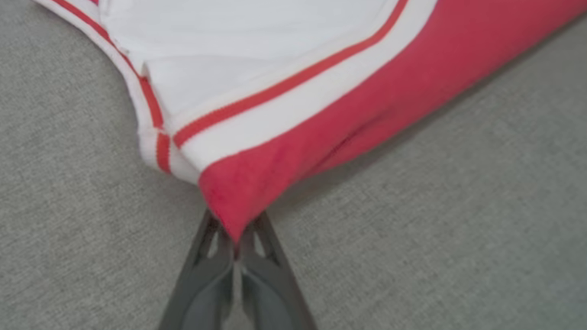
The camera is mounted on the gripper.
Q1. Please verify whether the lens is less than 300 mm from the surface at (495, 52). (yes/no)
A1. yes

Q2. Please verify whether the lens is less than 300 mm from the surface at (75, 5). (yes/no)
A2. yes

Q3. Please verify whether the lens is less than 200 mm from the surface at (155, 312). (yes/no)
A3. yes

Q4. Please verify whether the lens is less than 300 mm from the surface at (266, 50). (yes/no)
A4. yes

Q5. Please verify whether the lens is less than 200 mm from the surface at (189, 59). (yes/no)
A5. yes

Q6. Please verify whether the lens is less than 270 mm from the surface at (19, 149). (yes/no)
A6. yes

